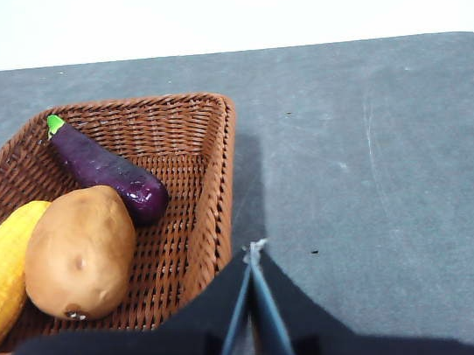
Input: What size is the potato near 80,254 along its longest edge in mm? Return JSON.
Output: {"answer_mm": 82}
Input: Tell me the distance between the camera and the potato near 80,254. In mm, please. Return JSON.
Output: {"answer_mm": 219}
